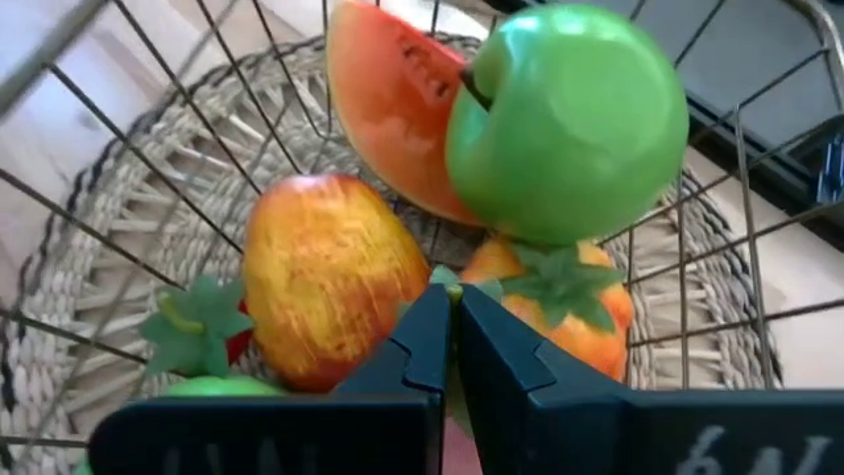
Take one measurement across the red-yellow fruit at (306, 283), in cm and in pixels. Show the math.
True span ≈ 6.5 cm
Endpoints: (254, 336), (386, 203)
Span in the image = √((386 - 254)² + (336 - 203)²) = 187 px
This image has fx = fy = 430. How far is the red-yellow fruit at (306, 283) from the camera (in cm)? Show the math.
Depth = focal length · true span / span in the image = 430 · 6.5 / 187 = 14.9 cm
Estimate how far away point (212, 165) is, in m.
0.242
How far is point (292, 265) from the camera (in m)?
0.141
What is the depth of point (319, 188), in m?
0.160
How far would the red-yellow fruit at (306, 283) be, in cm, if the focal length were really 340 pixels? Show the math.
Depth = focal length · true span / span in the image = 340 · 6.5 / 187 = 11.8 cm
